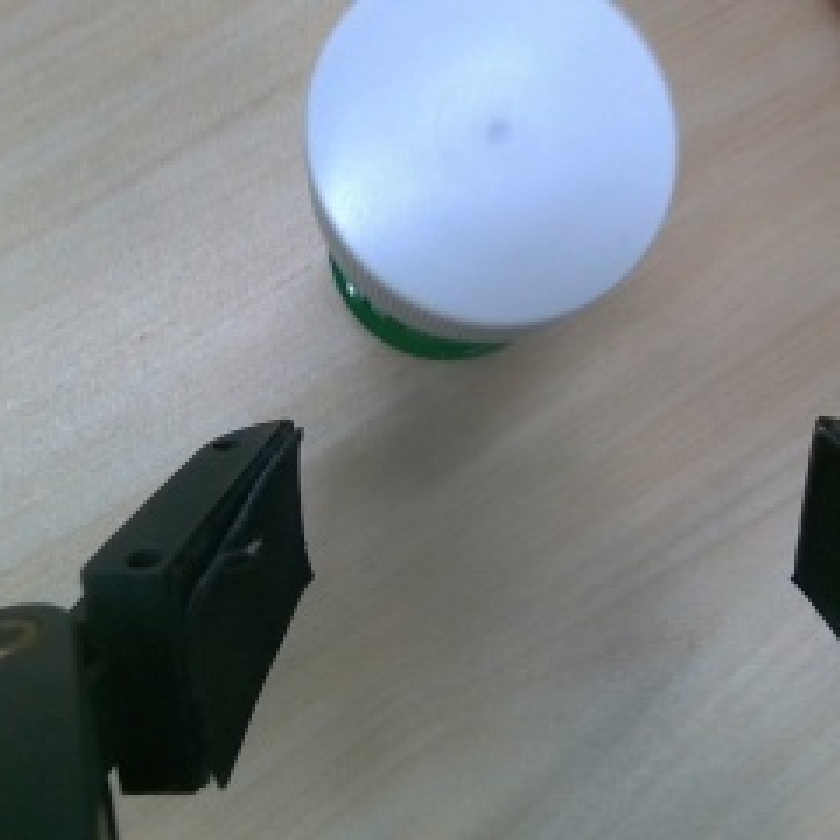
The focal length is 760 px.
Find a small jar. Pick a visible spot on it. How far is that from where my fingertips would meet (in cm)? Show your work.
Where the fingertips would meet: pixel (544, 470), depth ≈ 11.4 cm
Small jar: pixel (491, 166), depth ≈ 8.0 cm
Ahead = object depth − fingertip depth = 8.0 − 11.4 = -3.4 cm
Right of the fingertips ≈ -0.8 cm
Down from the fingertips ≈ -3.4 cm
Distance = √(ahead² + right² + down²) = √((-3.4)² + (-0.8)² + (-3.4)²) = 4.9 cm
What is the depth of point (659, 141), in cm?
8.2
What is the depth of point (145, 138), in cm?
12.5
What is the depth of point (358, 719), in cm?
13.2
